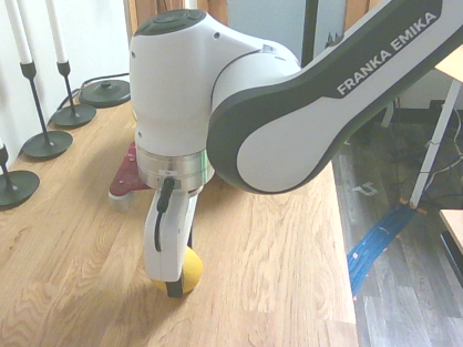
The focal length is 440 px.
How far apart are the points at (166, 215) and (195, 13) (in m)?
0.198
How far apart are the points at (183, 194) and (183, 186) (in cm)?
0.9
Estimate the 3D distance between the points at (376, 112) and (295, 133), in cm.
6.5
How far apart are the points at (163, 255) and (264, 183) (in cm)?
14.7
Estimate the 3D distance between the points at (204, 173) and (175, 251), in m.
0.086
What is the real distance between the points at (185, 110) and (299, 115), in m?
0.123
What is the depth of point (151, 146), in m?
0.446
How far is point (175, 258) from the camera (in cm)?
43.5
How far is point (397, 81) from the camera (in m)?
0.322
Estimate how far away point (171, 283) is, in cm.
54.3
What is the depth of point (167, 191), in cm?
44.2
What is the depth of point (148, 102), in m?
0.419
